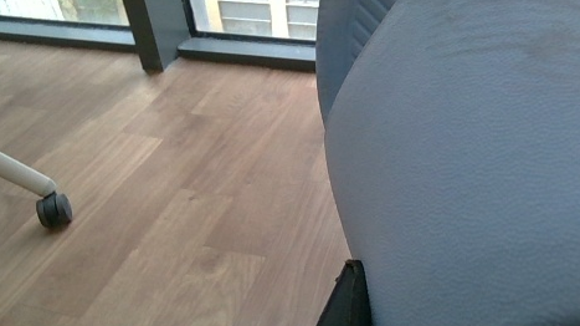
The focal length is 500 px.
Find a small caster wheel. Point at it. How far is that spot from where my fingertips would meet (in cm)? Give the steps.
Where the fingertips would meet: pixel (374, 275), depth ≈ 10.2 cm
Small caster wheel: pixel (54, 210), depth ≈ 82.0 cm
Forward = object depth − fingertip depth = 82.0 − 10.2 = 71.8 cm
Right of the fingertips ≈ -47.0 cm
Down from the fingertips ≈ 4.6 cm
Distance = √(forward² + right² + down²) = √(71.8² + (-47.0)² + 4.6²) = 85.9 cm
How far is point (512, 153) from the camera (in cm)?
6.7
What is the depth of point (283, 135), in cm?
101.0
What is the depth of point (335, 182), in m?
0.114
